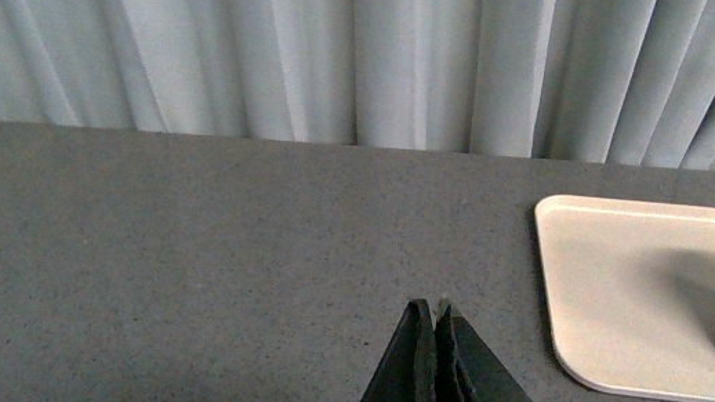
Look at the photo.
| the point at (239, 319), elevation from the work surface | 0.0 inches |
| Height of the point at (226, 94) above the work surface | 1.9 inches |
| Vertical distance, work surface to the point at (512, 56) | 4.9 inches |
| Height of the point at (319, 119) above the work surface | 1.0 inches |
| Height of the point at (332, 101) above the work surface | 1.9 inches |
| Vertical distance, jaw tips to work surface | 8.6 inches |
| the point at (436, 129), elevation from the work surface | 1.0 inches |
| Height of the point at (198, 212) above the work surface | 0.0 inches |
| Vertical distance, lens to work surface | 11.4 inches |
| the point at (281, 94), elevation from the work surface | 2.7 inches |
